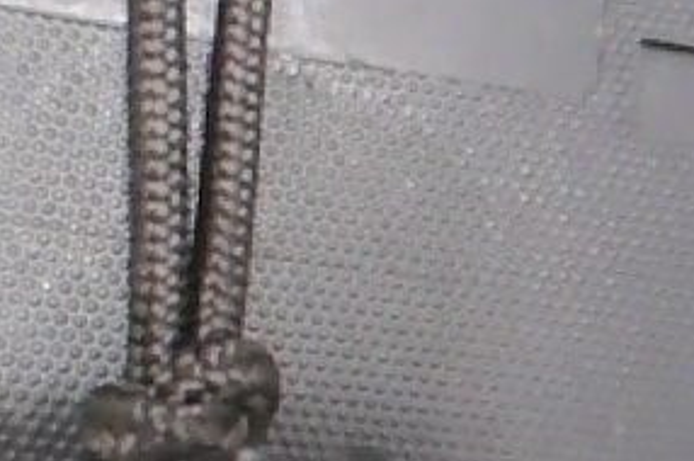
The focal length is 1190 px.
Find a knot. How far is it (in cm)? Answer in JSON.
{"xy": [217, 396], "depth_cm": 12.9}
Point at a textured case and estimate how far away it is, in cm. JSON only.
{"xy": [680, 246], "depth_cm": 14.7}
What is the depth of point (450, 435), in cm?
13.8
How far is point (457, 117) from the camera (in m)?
0.15
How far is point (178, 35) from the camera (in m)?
0.14
